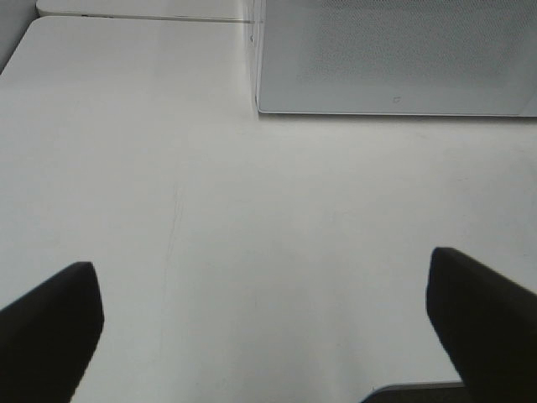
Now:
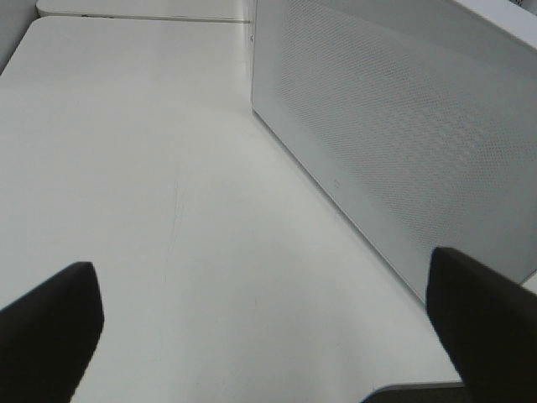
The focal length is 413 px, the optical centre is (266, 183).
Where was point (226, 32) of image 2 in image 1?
[226, 32]
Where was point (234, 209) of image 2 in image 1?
[234, 209]
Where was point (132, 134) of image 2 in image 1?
[132, 134]
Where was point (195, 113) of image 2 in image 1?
[195, 113]
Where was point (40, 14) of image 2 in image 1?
[40, 14]
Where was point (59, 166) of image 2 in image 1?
[59, 166]
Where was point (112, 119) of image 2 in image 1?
[113, 119]
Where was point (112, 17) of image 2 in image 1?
[112, 17]
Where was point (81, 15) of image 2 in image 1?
[81, 15]
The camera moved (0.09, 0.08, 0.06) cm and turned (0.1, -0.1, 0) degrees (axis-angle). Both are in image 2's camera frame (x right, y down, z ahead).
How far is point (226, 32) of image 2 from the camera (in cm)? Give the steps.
Same point in image 1: (226, 32)
Lens distortion: small
Without the rotation = (226, 32) rotated by (-0.1, 0.1, 0) degrees = (227, 33)
Disparity in x = 227 - 226 = 1 px, too small to triangulate
Depth ≈ 68.4 cm
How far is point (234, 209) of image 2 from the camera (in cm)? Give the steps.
Same point in image 1: (234, 209)
Lens distortion: small
Without the rotation = (234, 209) rotated by (-0.1, 0.1, 0) degrees = (235, 210)
Disparity in x = 235 - 234 = 1 px, too small to triangulate
Depth ≈ 44.7 cm
